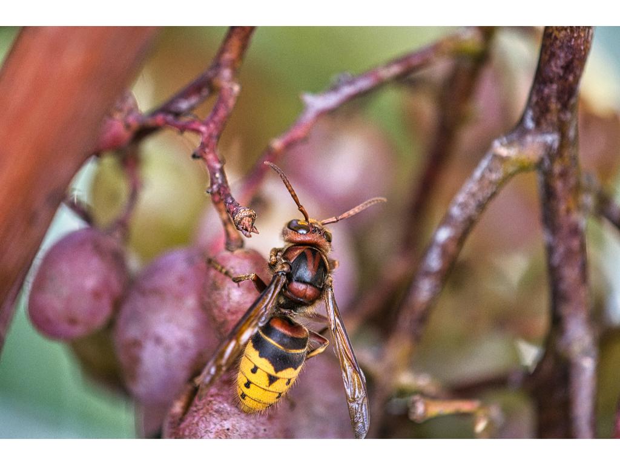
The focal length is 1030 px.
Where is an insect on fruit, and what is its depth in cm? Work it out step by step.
Location: (280, 324)
Opposite edges: (272, 404), (283, 173)
Apparent size = sqrt((283 - 272)**2 + (404 - 173)**2) = 231 px
True size ~ 2.5 cm
Distance = focal length * true size / apparent size = 1030 * 2.5 / 231 = 11.1 cm
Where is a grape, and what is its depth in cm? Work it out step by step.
Location: (164, 327)
Opposite edges: (149, 404), (182, 249)
Apparent size = sqrt((182 - 149)**2 + (404 - 249)**2) = 158 px
True size ~ 2.0 cm
Distance = focal length * true size / apparent size = 1030 * 2.0 / 158 = 13.0 cm
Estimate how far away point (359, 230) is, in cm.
16.2
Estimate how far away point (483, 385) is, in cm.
13.9
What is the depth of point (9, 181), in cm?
10.0
